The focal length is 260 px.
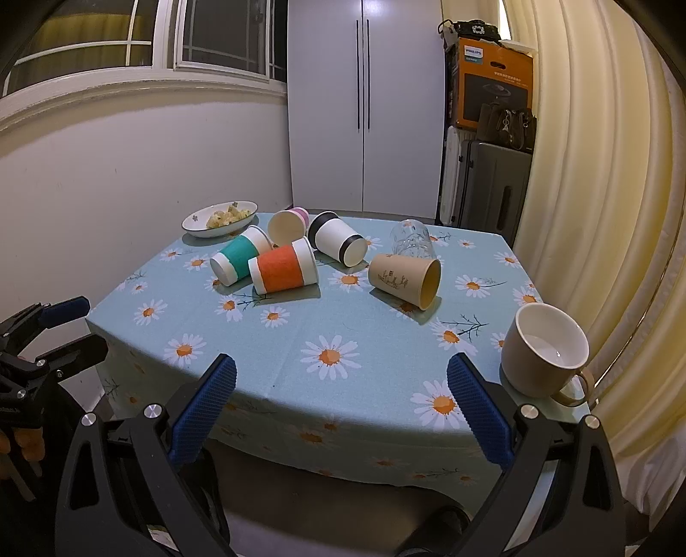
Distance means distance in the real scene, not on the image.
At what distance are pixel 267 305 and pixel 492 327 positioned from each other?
316 mm

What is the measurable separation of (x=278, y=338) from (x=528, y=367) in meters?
0.280

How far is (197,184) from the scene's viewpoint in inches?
36.06

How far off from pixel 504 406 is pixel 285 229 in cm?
47.3

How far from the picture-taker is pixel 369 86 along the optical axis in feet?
4.155

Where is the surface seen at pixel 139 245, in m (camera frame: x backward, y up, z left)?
(-0.684, 0.131, 0.669)

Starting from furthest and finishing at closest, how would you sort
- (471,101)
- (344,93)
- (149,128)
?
(344,93)
(471,101)
(149,128)

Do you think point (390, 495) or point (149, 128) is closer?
point (390, 495)

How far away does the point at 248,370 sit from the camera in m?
0.266

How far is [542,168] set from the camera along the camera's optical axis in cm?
83.3

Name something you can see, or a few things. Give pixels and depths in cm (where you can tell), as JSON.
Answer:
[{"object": "pink cup", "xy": [289, 225], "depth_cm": 48.5}, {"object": "black-banded white cup", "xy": [338, 239], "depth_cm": 42.3}, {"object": "orange-banded cup", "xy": [284, 269], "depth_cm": 35.5}, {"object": "beige paper cup", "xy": [405, 279], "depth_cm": 32.7}, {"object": "teal-banded cup", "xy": [238, 261], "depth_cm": 38.3}, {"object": "clear glass", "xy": [413, 238]}]

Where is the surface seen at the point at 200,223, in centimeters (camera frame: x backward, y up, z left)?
(-62.4, 16.6, 37.3)

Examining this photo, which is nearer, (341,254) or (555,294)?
(341,254)

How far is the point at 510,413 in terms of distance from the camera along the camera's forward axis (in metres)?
0.065

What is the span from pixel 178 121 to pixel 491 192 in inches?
53.35

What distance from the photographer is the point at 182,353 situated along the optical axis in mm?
280

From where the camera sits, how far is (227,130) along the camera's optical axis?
1001mm

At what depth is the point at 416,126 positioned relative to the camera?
135.2 cm
